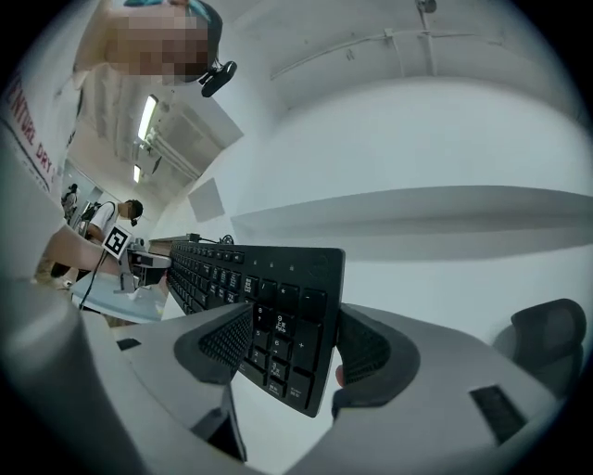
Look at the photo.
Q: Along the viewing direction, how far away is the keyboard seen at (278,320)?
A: 9.7 centimetres
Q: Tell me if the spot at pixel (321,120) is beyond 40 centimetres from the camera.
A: yes
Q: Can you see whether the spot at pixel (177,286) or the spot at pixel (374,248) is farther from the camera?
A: the spot at pixel (374,248)
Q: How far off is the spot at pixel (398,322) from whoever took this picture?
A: 6.1 centimetres
